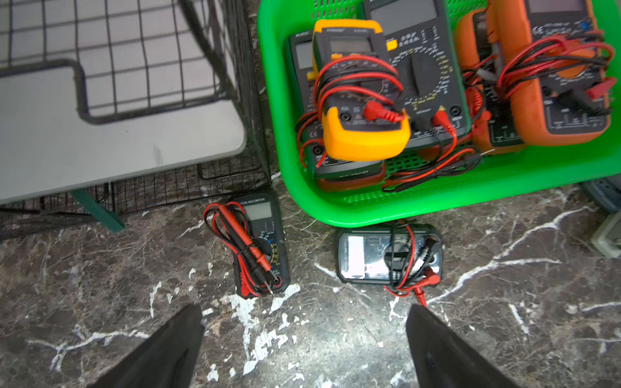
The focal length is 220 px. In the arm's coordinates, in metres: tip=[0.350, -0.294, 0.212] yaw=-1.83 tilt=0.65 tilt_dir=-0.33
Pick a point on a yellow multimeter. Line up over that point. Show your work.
Yellow multimeter: at (360, 91)
Where the gripper would land: (294, 261)
Error right in the picture: about 0.047 m
Error up in the picture: about 0.136 m
Picture right, in the arm's axes = (cos(yaw), sin(yaw)) = (cos(-1.83), sin(-1.83)) = (-0.256, -0.967)
Picture up, in the arm's axes = (-sin(yaw), cos(yaw)) = (0.967, -0.256)
Move = error right * picture right + error up * picture up = 0.047 * (-0.256, -0.967) + 0.136 * (0.967, -0.256) = (0.119, -0.080) m
Goal = tip + move = (0.350, -0.294) + (0.119, -0.080) = (0.469, -0.374) m
Length of the move = sqrt(0.119^2 + (-0.080)^2) = 0.143 m
Lined up to begin with (within 0.02 m)? 0.143 >= 0.02, so no
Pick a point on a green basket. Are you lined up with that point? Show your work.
Green basket: at (370, 214)
Where the gripper would land: (294, 261)
Error right in the picture: about 0.067 m
Error up in the picture: about 0.050 m
Picture right, in the arm's axes = (cos(yaw), sin(yaw)) = (cos(-1.83), sin(-1.83)) = (-0.256, -0.967)
Picture up, in the arm's axes = (-sin(yaw), cos(yaw)) = (0.967, -0.256)
Move = error right * picture right + error up * picture up = 0.067 * (-0.256, -0.967) + 0.050 * (0.967, -0.256) = (0.031, -0.078) m
Goal = tip + move = (0.350, -0.294) + (0.031, -0.078) = (0.381, -0.372) m
Length of the move = sqrt(0.031^2 + (-0.078)^2) = 0.084 m
Lined up (within 0.02 m)? 0.084 >= 0.02, so no
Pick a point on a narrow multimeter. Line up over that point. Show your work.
Narrow multimeter: at (259, 244)
Where the gripper would land: (294, 261)
Error right in the picture: about -0.043 m
Error up in the picture: about 0.022 m
Picture right, in the arm's axes = (cos(yaw), sin(yaw)) = (cos(-1.83), sin(-1.83)) = (-0.256, -0.967)
Picture up, in the arm's axes = (-sin(yaw), cos(yaw)) = (0.967, -0.256)
Move = error right * picture right + error up * picture up = -0.043 * (-0.256, -0.967) + 0.022 * (0.967, -0.256) = (0.032, 0.036) m
Goal = tip + move = (0.350, -0.294) + (0.032, 0.036) = (0.382, -0.258) m
Length of the move = sqrt(0.032^2 + 0.036^2) = 0.048 m
Lined up to begin with (within 0.02 m)? 0.048 >= 0.02, so no
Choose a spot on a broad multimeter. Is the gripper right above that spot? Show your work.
Broad multimeter: at (390, 256)
Where the gripper would land: (294, 261)
Error right in the picture: about 0.108 m
Error up in the picture: about 0.010 m
Picture right, in the arm's axes = (cos(yaw), sin(yaw)) = (cos(-1.83), sin(-1.83)) = (-0.256, -0.967)
Picture up, in the arm's axes = (-sin(yaw), cos(yaw)) = (0.967, -0.256)
Move = error right * picture right + error up * picture up = 0.108 * (-0.256, -0.967) + 0.010 * (0.967, -0.256) = (-0.018, -0.107) m
Goal = tip + move = (0.350, -0.294) + (-0.018, -0.107) = (0.332, -0.401) m
Length of the move = sqrt((-0.018)^2 + (-0.107)^2) = 0.109 m
Lined up (within 0.02 m)? 0.109 >= 0.02, so no
